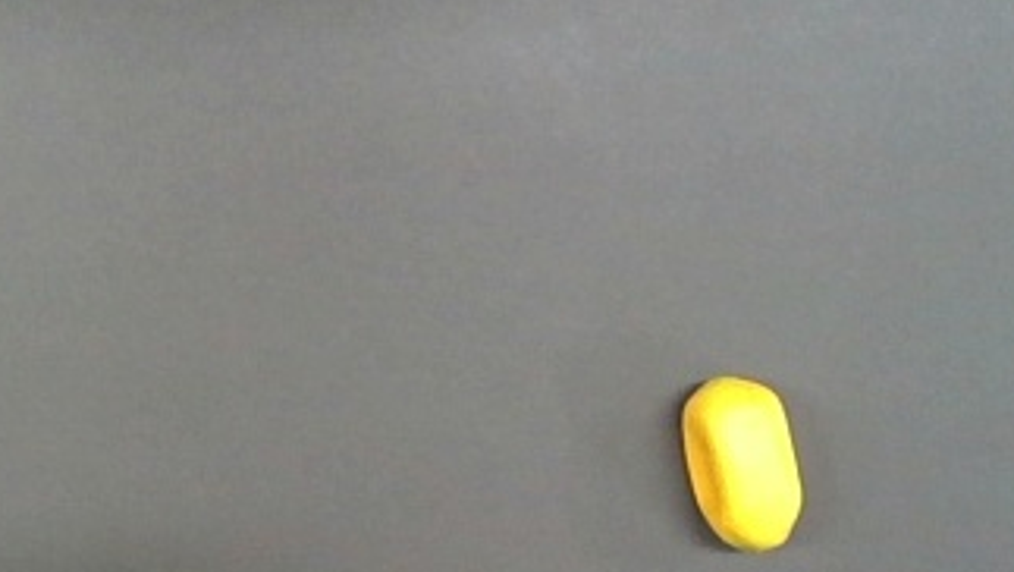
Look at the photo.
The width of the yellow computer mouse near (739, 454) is 48 millimeters.
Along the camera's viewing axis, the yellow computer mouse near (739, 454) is 547 millimeters out.
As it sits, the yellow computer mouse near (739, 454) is 42 millimeters tall.
